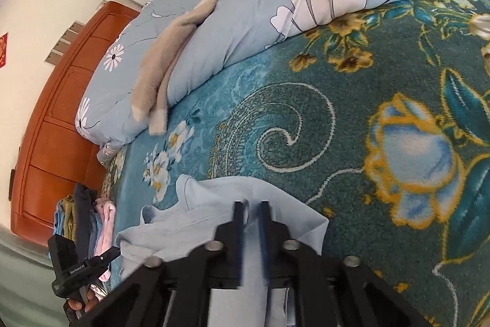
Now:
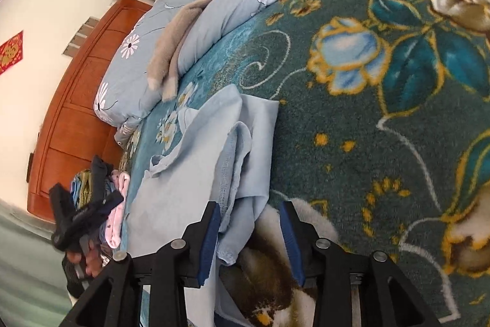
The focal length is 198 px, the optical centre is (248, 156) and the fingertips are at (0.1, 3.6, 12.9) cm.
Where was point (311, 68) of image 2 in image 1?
[370, 173]
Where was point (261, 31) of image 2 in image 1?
[284, 78]
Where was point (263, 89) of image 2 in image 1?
[297, 180]
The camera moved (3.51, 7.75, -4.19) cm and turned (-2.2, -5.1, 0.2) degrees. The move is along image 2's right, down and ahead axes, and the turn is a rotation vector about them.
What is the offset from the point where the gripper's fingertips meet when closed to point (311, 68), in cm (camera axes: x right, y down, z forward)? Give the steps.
Same point in image 1: (370, 173)
Lens distortion: too large to triangulate
Depth by eye ~ 14.2 cm
Right of the camera ~ 5.1 cm
Down from the camera ~ -7.1 cm
From the fingertips = (right, down, depth) - fingertips = (5.1, -7.1, 14.2) - (0.1, 3.6, 12.9) = (5.0, -10.7, 1.3) cm
Would closing now pinch that exact spot? no
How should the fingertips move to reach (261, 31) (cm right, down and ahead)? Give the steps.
Same point in image 1: (284, 78)
Lens distortion: significant, but it mostly cancels in the depth
Without the rotation = (284, 78) rotated by (2.2, 5.1, -0.2) degrees = (303, 67)
Parallax in x = 303 - 261 = 42 px
Pixels from centre = 303 - 248 = 55 px
Depth = (focal length * move right - pixels from centre * move ahead) / parallax = (198 * 3.51 - 55 * (-4.19)) / 42 = (694.98 - (-230.45)) / 42 = 925.43 / 42 = 22.0 cm
Right of the camera ~ 1.7 cm
Down from the camera ~ -16.3 cm
From the fingertips = (right, down, depth) - fingertips = (1.7, -16.3, 22.0) - (0.1, 3.6, 12.9) = (1.6, -19.9, 9.1) cm
Would closing now pinch that exact spot? no
